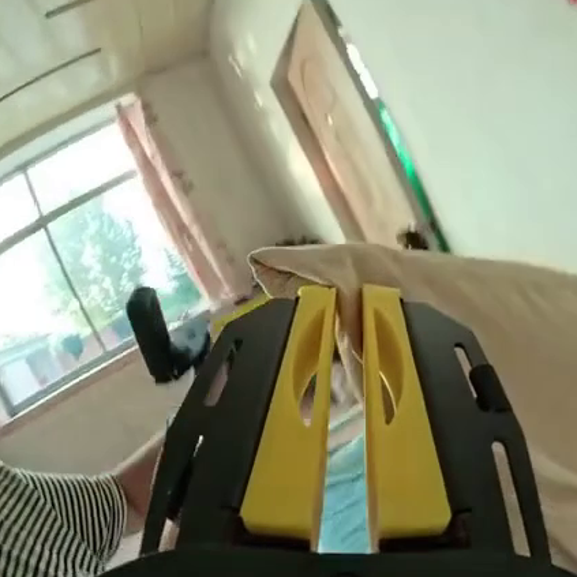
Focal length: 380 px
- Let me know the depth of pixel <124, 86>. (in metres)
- Pixel <124, 86> sits about 3.266 metres away.
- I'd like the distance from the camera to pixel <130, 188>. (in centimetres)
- Its depth is about 354.9 centimetres.
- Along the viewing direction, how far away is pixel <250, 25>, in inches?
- 84.1 inches, roughly.
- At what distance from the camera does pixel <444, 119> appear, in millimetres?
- Somewhere near 1103 millimetres.
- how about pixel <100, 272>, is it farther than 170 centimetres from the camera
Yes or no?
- Yes.
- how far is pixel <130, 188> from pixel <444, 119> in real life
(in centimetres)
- Around 321.3 centimetres.
